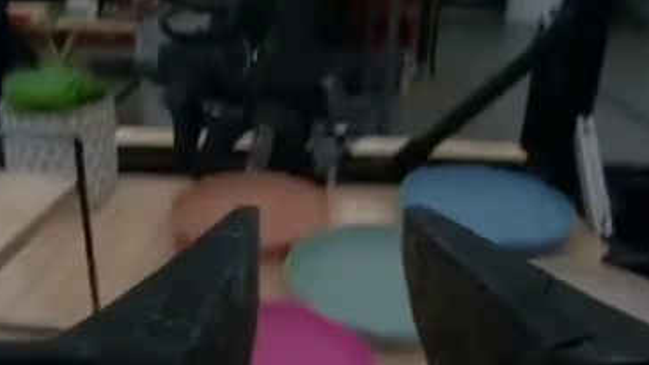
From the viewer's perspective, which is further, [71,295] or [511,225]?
[511,225]

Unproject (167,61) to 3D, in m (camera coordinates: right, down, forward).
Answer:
(-0.139, -0.107, 0.492)

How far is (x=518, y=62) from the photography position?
759 mm

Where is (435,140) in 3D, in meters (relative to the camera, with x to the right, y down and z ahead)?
(0.152, -0.059, 0.803)

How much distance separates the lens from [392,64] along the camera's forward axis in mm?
3582

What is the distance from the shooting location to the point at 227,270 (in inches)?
3.08

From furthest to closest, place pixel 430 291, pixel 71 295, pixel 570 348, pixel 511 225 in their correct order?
1. pixel 511 225
2. pixel 71 295
3. pixel 430 291
4. pixel 570 348

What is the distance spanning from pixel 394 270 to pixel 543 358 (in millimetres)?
543

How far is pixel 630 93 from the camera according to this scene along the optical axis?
391.7cm

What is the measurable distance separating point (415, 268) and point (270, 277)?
1.595 feet

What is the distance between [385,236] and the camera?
651 mm

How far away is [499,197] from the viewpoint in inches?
29.55

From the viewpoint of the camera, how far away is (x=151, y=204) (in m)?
0.702

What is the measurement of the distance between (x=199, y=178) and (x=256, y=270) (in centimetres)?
68.9

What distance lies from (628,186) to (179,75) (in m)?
0.619

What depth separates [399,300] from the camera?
553 millimetres

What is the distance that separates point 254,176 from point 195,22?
0.326 metres

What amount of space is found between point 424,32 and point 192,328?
4.121 m

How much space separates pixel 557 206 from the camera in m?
0.705

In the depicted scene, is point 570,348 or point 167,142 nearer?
point 570,348

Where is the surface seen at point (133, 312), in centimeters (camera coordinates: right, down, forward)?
(-2.2, 1.5, 6.6)

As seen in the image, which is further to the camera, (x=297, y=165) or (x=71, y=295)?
(x=297, y=165)

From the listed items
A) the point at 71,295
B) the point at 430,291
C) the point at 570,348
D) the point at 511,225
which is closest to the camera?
the point at 570,348
